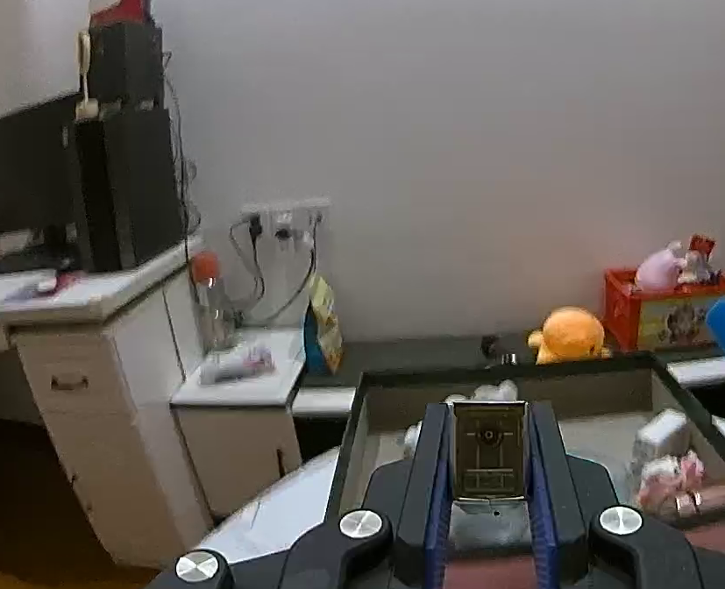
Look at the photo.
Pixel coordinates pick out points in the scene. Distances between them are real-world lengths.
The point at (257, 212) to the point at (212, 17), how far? Around 56.0 cm.
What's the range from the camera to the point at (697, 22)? Looks like 112.1 cm.
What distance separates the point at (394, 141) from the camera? That's 134.6 cm.
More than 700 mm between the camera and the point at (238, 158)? Yes.
